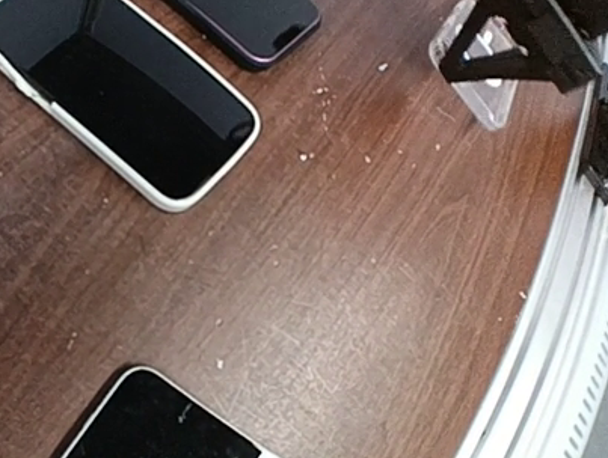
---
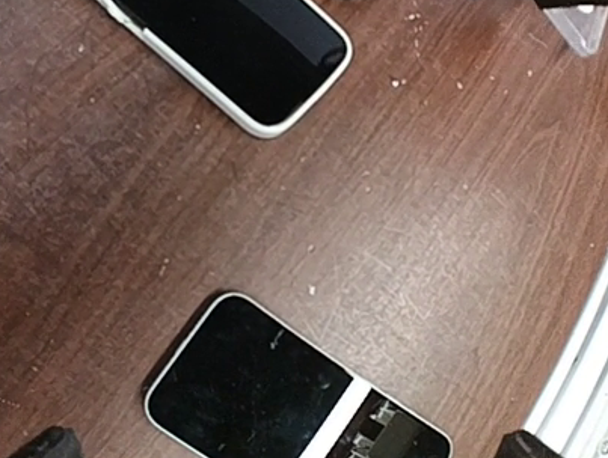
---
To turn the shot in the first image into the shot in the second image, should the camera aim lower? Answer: yes
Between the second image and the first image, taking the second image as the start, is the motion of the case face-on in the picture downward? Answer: yes
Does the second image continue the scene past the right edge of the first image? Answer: no
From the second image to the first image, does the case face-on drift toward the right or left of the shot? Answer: left
